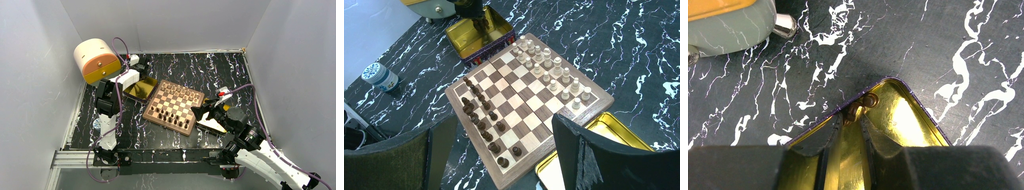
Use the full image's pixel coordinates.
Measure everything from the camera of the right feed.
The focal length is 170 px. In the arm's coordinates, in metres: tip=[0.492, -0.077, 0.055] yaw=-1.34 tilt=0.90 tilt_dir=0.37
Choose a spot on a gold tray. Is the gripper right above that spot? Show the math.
Gold tray: at (909, 119)
Where the gripper would land: (852, 115)
Error right in the image: about 0.054 m
Error up in the image: about -0.005 m
Image right, in the arm's axes = (cos(yaw), sin(yaw)) = (cos(-1.34), sin(-1.34)) = (0.229, -0.973)
Image up, in the arm's axes = (-sin(yaw), cos(yaw)) = (0.973, 0.229)
Move = error right * image right + error up * image up = 0.054 * (0.229, -0.973) + (-0.005) * (0.973, 0.229) = (0.008, -0.054) m
New position = tip + move = (0.492, -0.077) + (0.008, -0.054) = (0.500, -0.131) m
Length of the move = sqrt(0.008^2 + (-0.054)^2) = 0.055 m
Lined up (within 0.02 m)? 0.055 >= 0.02, so no
